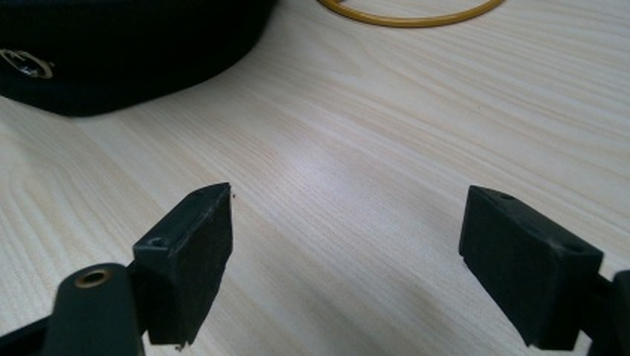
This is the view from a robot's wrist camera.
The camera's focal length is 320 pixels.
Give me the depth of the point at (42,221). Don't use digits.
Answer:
fifteen centimetres
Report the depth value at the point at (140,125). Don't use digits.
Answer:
nineteen centimetres
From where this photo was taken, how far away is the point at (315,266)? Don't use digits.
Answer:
thirteen centimetres
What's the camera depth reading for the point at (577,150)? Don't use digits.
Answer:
fifteen centimetres
